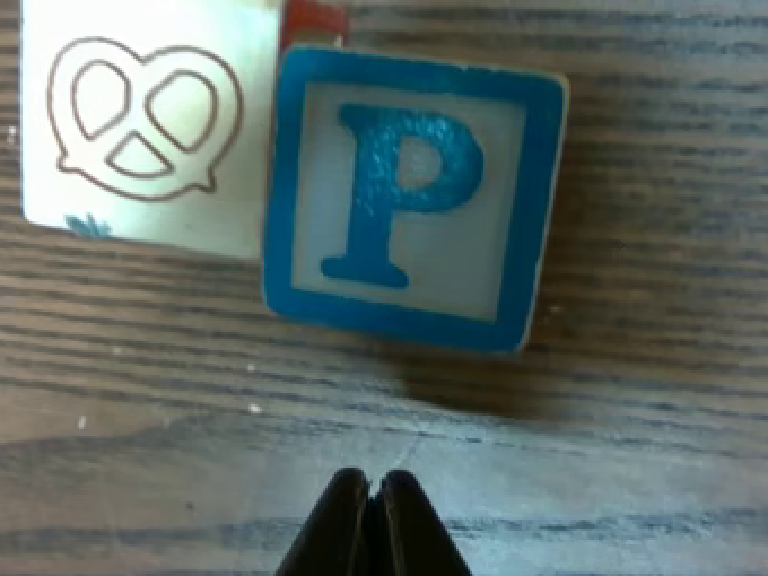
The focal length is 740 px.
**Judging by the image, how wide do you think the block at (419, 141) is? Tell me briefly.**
Edge to edge, the block at (419, 141) spans 2.9 cm.

